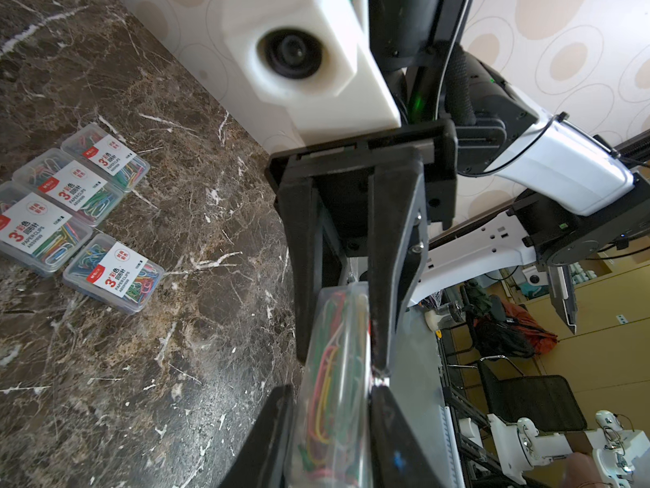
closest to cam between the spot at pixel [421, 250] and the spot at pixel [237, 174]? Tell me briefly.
Going with the spot at pixel [421, 250].
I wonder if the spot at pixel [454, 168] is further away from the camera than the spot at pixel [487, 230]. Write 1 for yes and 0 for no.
0
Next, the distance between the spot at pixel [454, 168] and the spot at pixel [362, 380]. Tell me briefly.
Around 10.3 cm.
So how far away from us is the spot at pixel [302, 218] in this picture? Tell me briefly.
That's 12.7 cm.
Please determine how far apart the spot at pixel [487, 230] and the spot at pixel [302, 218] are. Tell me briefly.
Looks like 37.5 cm.
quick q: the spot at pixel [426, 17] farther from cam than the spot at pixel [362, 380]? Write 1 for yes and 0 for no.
1
